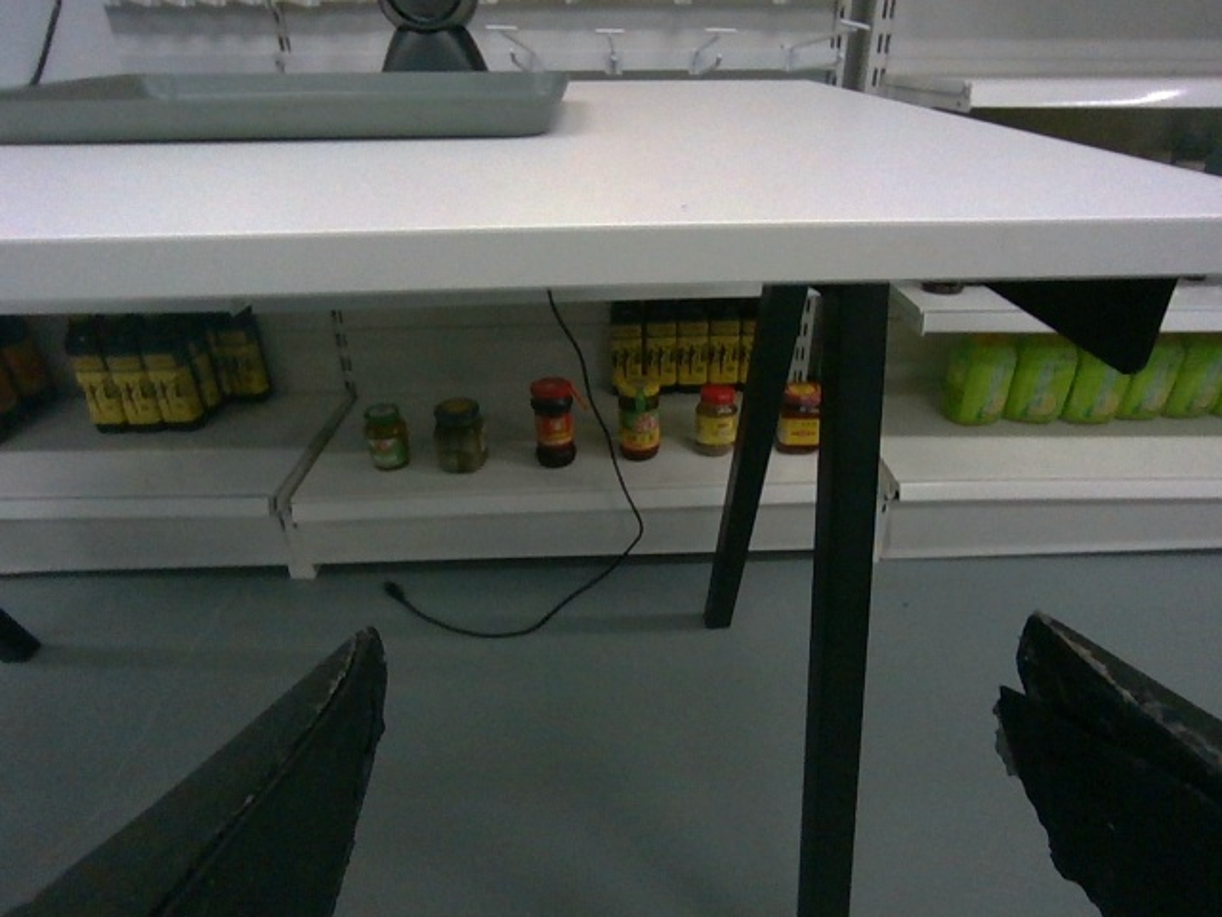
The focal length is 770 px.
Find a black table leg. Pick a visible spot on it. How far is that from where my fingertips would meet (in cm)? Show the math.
Where the fingertips would meet: at (695, 644), depth ≈ 10.1 cm
Black table leg: at (846, 572), depth ≈ 53.8 cm
Forward = object depth - fingertip depth = 53.8 - 10.1 = 43.7 cm
Right of the fingertips ≈ 14.5 cm
Down from the fingertips ≈ 4.8 cm
Distance = √(forward² + right² + down²) = √(43.7² + 14.5² + 4.8²) = 46.3 cm
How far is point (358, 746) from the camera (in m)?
0.089
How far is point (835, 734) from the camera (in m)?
0.590
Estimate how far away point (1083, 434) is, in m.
1.347
